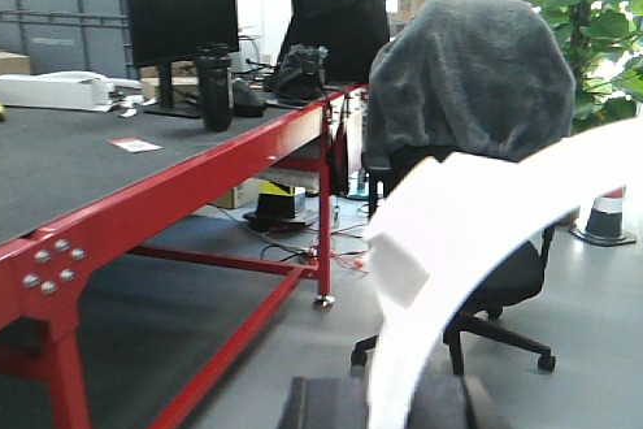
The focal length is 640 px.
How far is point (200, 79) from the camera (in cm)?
159.6
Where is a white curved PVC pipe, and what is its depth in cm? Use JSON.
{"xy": [513, 198], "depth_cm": 9.1}
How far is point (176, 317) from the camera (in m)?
2.44
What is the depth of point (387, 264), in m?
0.11
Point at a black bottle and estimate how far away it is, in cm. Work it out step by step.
Pixel: (216, 89)
Edge pixels: (199, 89), (230, 87)
Apparent size = sqrt((230 - 199)**2 + (89 - 87)**2) = 31 px
True size ~ 7.6 cm
Distance from the camera = focal length * true size / apparent size = 640 * 7.6 / 31 = 156.9 cm
